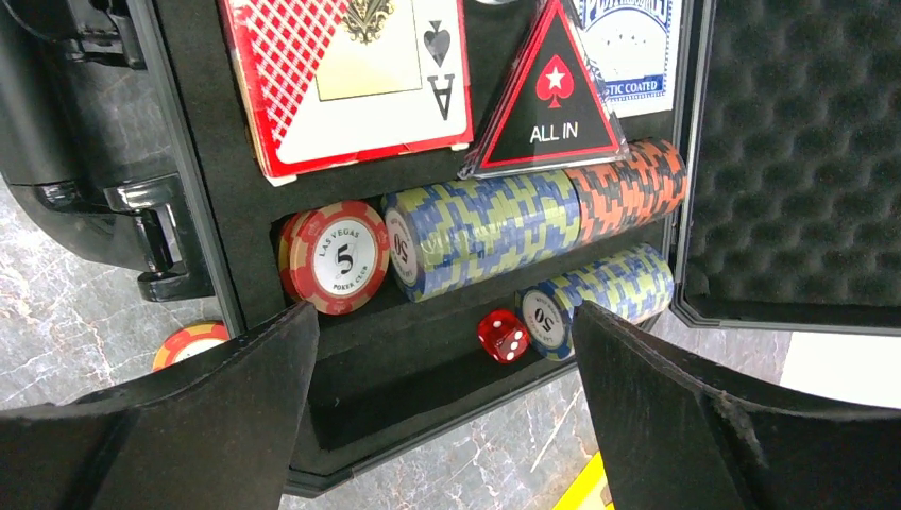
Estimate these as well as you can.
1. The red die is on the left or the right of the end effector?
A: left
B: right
B
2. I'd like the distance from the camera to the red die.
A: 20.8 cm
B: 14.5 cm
A
